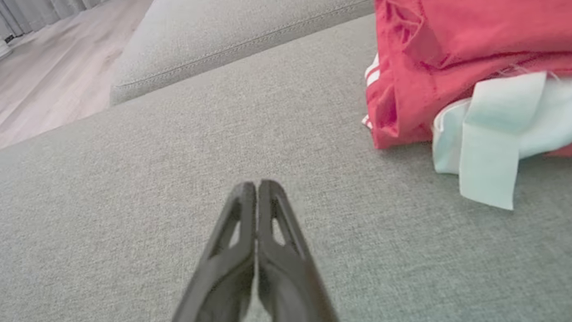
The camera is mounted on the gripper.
**Question:** For my depth test, please say which of the loose white strip at (488,148) and the point at (315,15) is the farther object.
**Answer:** the point at (315,15)

**Question:** From where the camera sits, does the point at (518,50) lie nearer than the point at (291,107)?
**Answer:** yep

**Question:** How far apart are the point at (529,85) and the point at (315,15) in real space, point to point (centimetres)? Round it. Write numbers in words.
**Answer:** forty-four centimetres

**Question:** What depth would a depth sensor at the camera report for the point at (422,284) (centimetres)? Round it. Write numbers in words.
**Answer:** sixteen centimetres

**Question:** From the camera, how far is the point at (561,241) (centimetres)? Round it. Write numbers in words.
**Answer:** sixteen centimetres

**Question:** Estimate the camera's range to the point at (509,282). In centimetres, please. Round it. Write numbers in words.
**Answer:** sixteen centimetres

